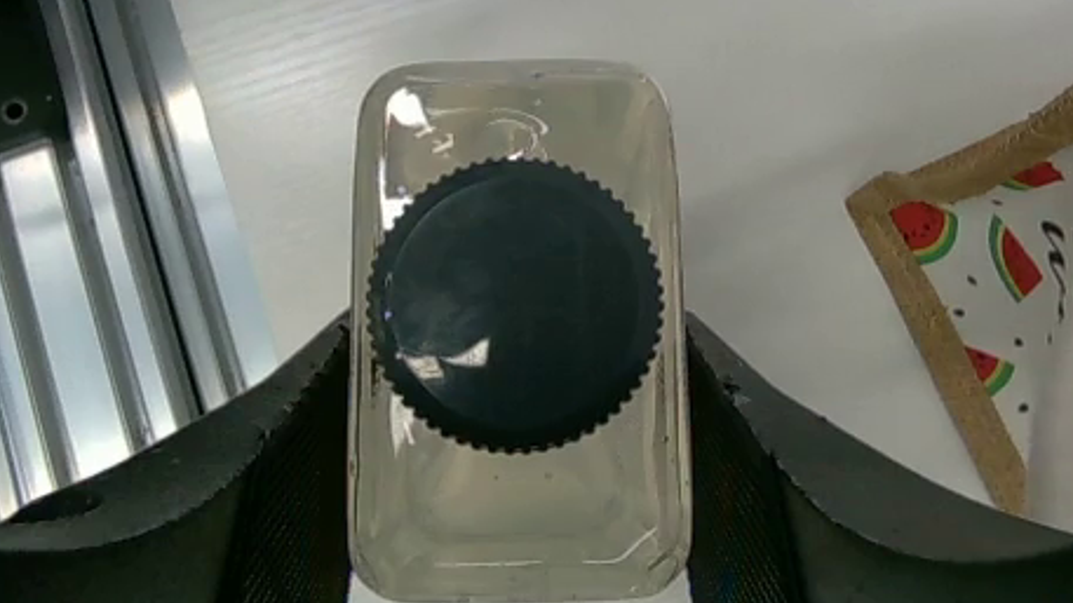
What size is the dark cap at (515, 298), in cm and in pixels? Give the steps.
True span ≈ 3.2 cm
Opposite edges: (515, 163), (515, 451)
Span in the image = 451 - 163 = 288 px
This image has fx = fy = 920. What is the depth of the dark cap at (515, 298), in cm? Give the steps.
Depth = focal length × true span / span in the image = 920 × 3.2 / 288 = 10.2 cm
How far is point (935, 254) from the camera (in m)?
0.32
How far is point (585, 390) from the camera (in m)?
0.10
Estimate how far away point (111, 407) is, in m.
0.34
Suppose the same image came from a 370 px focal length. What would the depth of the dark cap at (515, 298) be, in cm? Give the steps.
Depth = focal length × true span / span in the image = 370 × 3.2 / 288 = 4.1 cm
